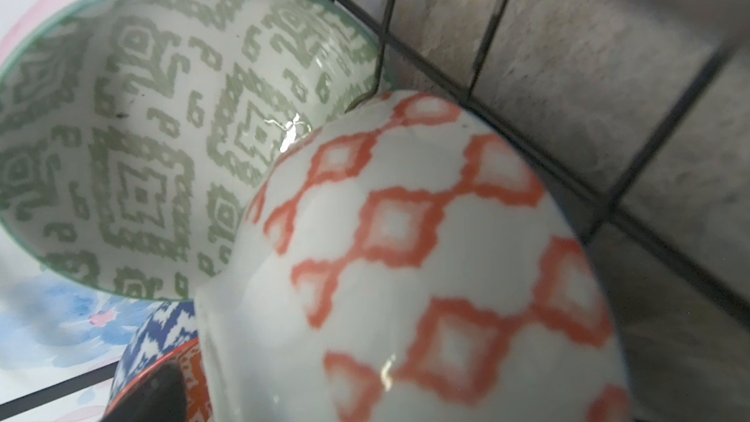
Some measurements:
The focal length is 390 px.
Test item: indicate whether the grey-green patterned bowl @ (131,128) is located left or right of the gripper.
left

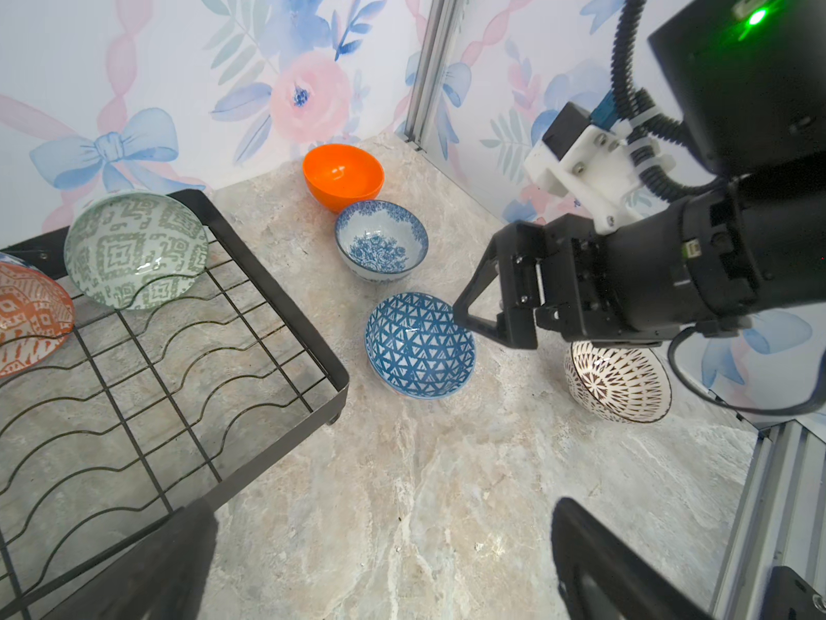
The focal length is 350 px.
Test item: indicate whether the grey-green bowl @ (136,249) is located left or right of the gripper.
left

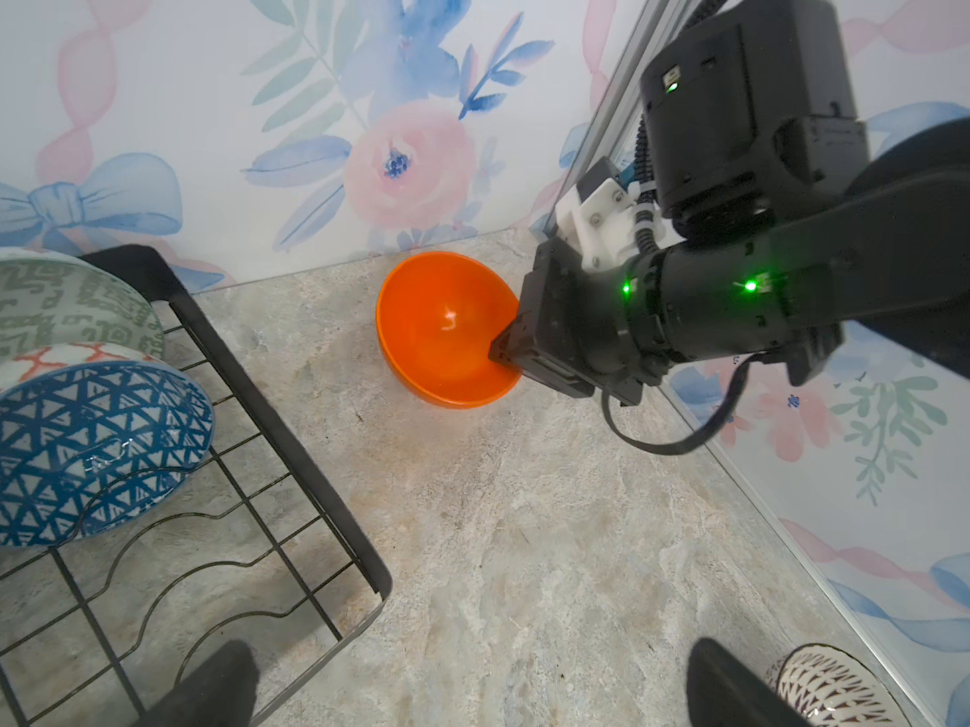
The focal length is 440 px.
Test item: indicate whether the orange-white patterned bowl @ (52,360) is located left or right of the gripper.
left

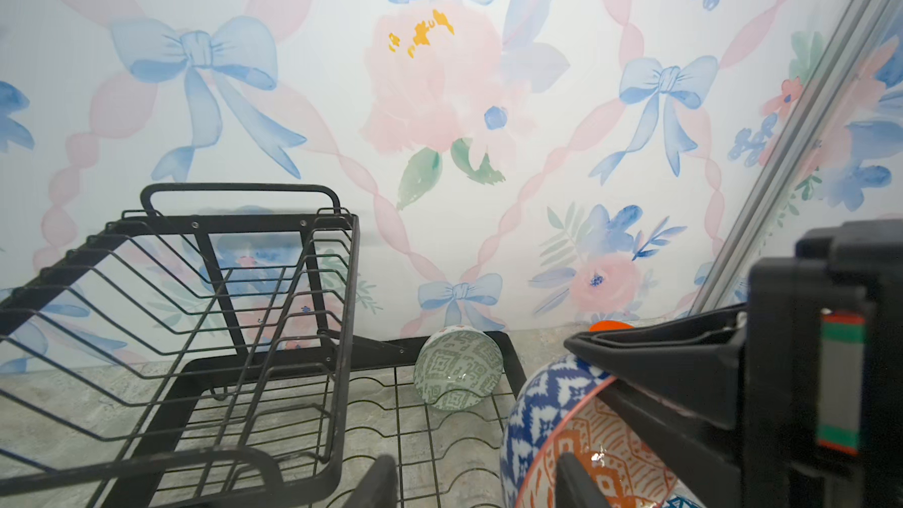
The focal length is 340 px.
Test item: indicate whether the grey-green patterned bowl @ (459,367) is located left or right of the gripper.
left

